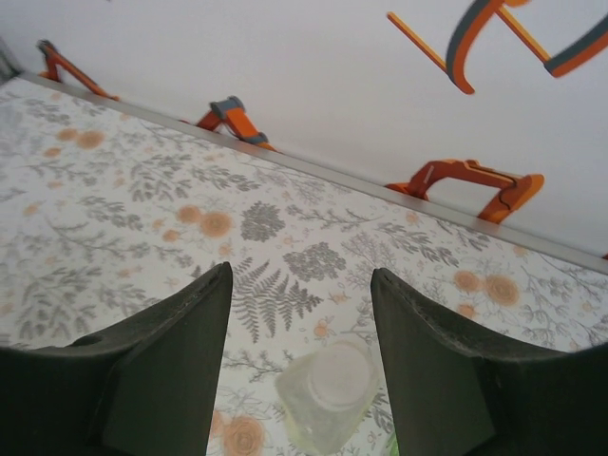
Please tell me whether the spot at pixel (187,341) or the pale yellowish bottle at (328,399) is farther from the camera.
The pale yellowish bottle at (328,399)
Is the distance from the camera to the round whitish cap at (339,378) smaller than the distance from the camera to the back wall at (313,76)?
Yes
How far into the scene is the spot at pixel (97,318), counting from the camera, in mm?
About 416 millimetres
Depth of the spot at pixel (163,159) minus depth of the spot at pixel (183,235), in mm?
About 72 millimetres
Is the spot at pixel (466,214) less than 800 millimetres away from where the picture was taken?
Yes
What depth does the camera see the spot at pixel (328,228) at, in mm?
About 486 millimetres
